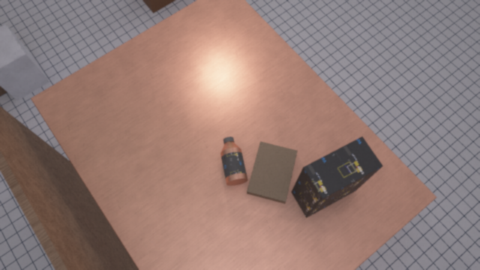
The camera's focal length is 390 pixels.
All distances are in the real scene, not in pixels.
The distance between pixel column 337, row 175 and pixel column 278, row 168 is 241 mm.
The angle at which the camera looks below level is 68°.
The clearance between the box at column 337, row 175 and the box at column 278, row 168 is 9 mm.
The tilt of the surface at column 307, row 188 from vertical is 0°.
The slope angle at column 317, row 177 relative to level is 0°.
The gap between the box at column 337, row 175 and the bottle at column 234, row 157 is 121 mm.
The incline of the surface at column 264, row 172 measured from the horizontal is 0°.
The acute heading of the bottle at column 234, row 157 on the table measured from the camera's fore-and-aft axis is 11°.
